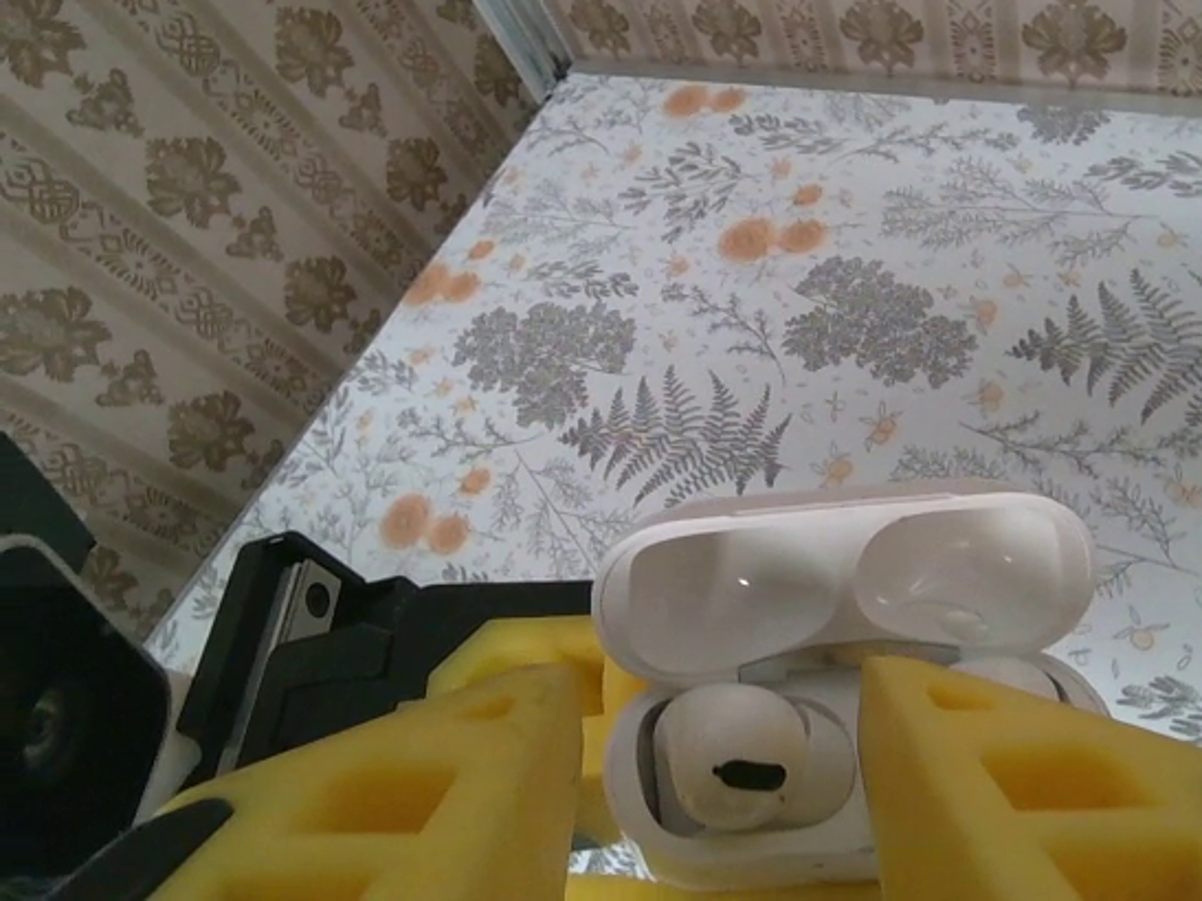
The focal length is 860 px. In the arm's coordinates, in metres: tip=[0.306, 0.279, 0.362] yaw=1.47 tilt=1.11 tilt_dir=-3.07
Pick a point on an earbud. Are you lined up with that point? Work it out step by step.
Earbud: pixel (737, 752)
Where the gripper would land, going straight down: (740, 716)
Gap right in the image ≈ -0.001 m
Gap up in the image ≈ -0.004 m
Image right, in the arm's axes = (cos(yaw), sin(yaw)) = (cos(1.47), sin(1.47)) = (0.101, 0.995)
Image up, in the arm's axes = (-sin(yaw), cos(yaw)) = (-0.995, 0.101)
Move = gap right × image right + gap up × image up = -0.001 × (0.101, 0.995) + (-0.004) × (-0.995, 0.101) = (0.004, -0.001) m
Target = tip + move = (0.306, 0.279) + (0.004, -0.001) = (0.310, 0.278) m
Length of the move = √(0.004² + (-0.001)²) = 0.004 m
Lined up (within 0.02 m)? 0.004 < 0.02, so yes
